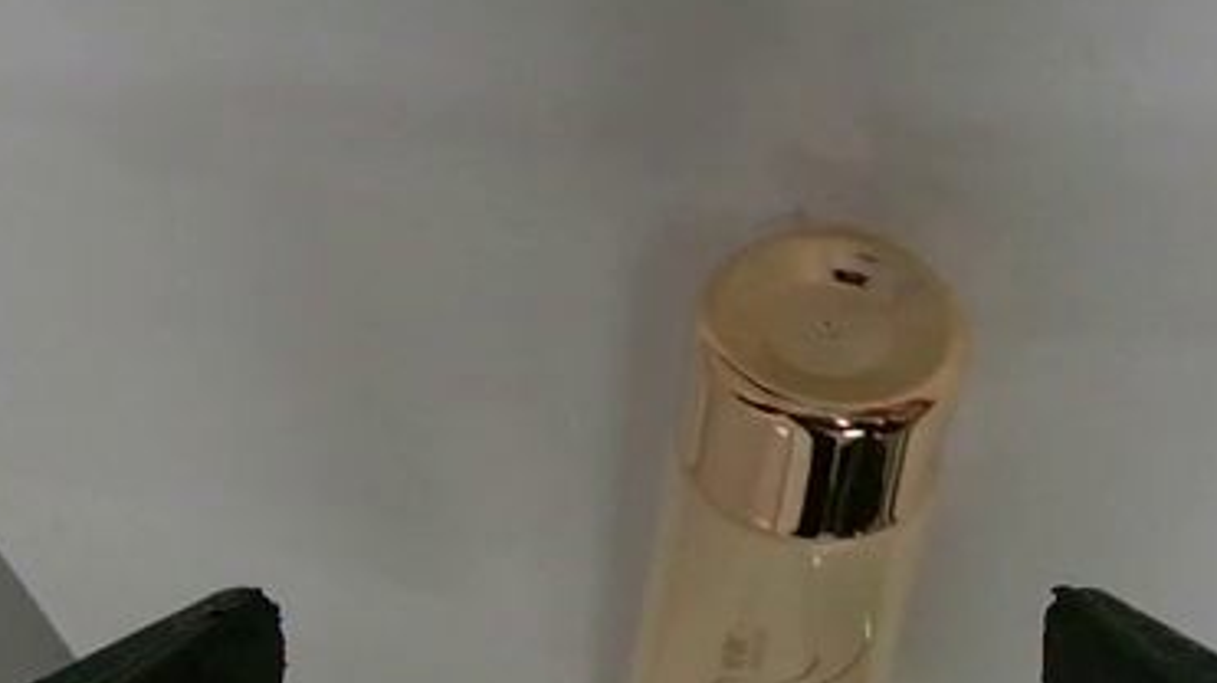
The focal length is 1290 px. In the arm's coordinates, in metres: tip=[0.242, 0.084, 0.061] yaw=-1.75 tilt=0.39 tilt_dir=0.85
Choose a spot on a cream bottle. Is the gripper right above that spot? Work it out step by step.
Cream bottle: pixel (831, 339)
Spot straight below the gripper: (706, 512)
Error right in the image ≈ 0.013 m
Error up in the image ≈ 0.025 m
Image right, in the arm's axes = (cos(yaw), sin(yaw)) = (cos(-1.75), sin(-1.75)) = (-0.178, -0.984)
Image up, in the arm's axes = (-sin(yaw), cos(yaw)) = (0.984, -0.178)
Move = error right · image right + error up · image up = 0.013 · (-0.178, -0.984) + 0.025 · (0.984, -0.178) = (0.022, -0.017) m
New position = tip + move = (0.242, 0.084) + (0.022, -0.017) = (0.264, 0.067) m
Distance to move = √(0.022² + (-0.017)²) = 0.028 m
Lined up (within 0.02 m)? 0.028 ≥ 0.02, so no
